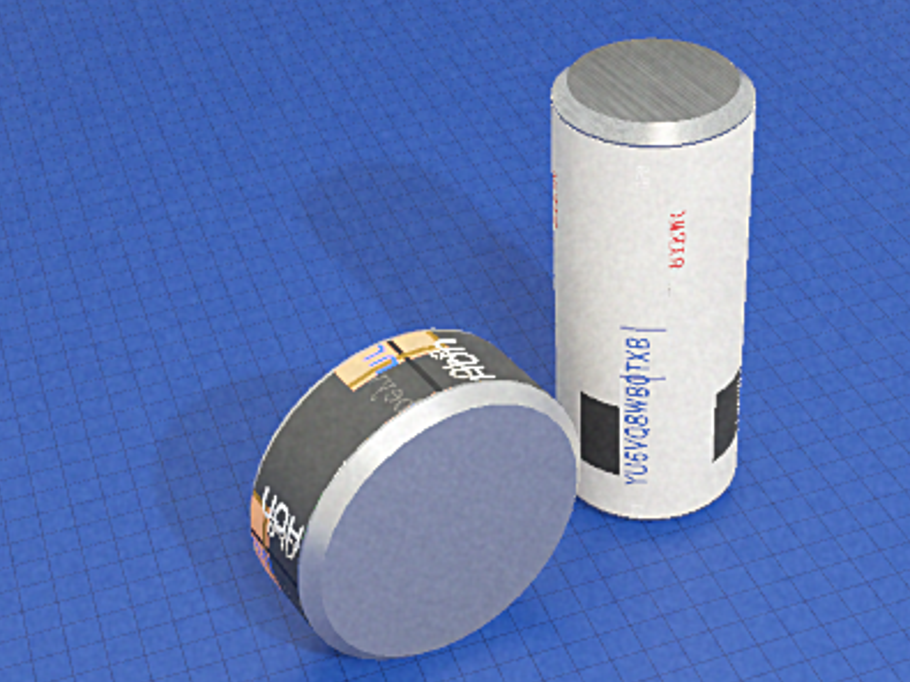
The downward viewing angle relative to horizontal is 37 degrees.
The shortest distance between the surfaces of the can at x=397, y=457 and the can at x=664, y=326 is 1.5cm.
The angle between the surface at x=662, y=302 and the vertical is 0 degrees.
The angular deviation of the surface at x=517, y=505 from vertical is 0 degrees.
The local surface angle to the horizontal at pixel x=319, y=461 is 44 degrees.
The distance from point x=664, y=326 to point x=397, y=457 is 8.6cm.
